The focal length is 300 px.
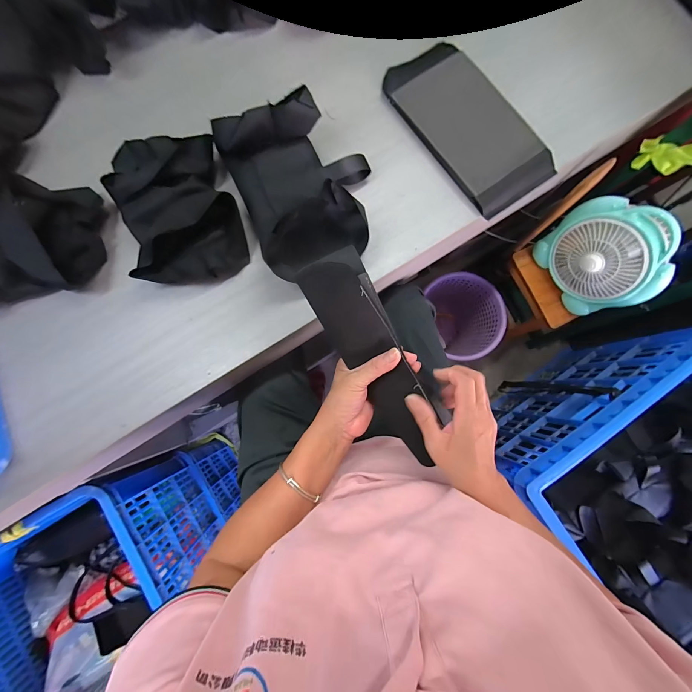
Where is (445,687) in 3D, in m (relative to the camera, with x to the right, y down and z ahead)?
(0.054, 0.184, 0.160)

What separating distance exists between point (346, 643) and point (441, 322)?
1081 millimetres

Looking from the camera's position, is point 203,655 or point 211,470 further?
point 211,470

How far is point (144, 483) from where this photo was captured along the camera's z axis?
0.641 metres

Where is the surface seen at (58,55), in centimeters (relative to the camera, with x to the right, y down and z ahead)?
(-44.1, -44.6, 45.6)

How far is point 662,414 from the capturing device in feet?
2.234

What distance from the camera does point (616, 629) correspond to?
188mm

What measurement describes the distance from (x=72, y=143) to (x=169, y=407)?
0.449 meters

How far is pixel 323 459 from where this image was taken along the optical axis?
0.352 meters

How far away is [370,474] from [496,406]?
2.650ft

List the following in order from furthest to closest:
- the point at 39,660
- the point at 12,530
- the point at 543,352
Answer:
the point at 543,352, the point at 39,660, the point at 12,530

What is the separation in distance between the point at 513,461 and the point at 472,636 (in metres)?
0.596

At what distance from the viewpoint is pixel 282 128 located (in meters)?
0.408

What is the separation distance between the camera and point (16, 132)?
1.433ft

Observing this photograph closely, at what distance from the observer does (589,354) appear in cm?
95.9

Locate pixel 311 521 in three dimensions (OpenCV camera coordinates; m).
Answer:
(-0.037, 0.186, 0.314)

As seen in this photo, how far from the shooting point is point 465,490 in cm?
31.4

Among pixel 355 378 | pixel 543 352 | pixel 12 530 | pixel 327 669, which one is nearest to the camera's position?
pixel 327 669

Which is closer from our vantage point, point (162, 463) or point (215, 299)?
point (215, 299)

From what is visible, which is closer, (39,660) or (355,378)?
(355,378)

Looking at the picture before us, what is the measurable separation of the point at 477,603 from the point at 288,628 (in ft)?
0.424

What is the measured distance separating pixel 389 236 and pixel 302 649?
469 millimetres

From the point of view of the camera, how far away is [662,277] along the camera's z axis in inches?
23.18
